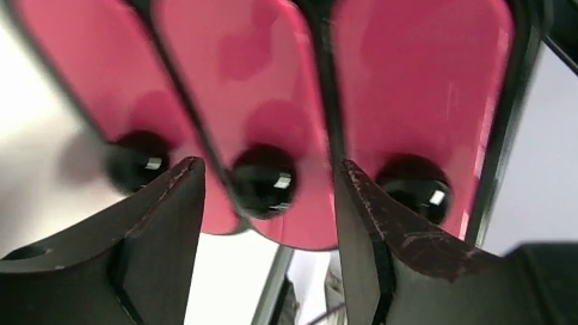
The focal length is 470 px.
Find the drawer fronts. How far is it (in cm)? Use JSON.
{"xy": [418, 62], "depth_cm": 14.2}
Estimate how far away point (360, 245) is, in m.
0.095
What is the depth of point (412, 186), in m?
0.168
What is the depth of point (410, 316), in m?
0.059
